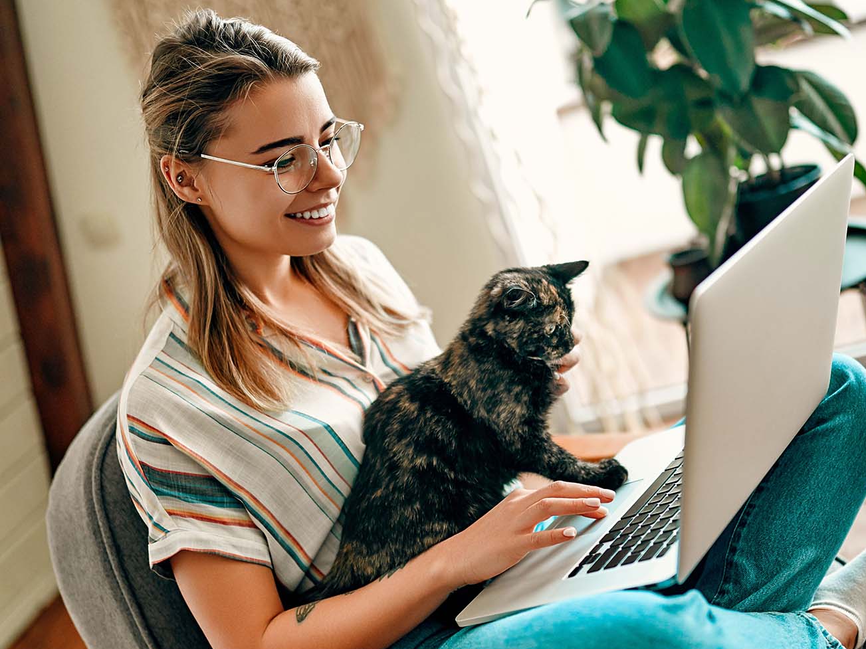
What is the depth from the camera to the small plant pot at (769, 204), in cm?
197.5
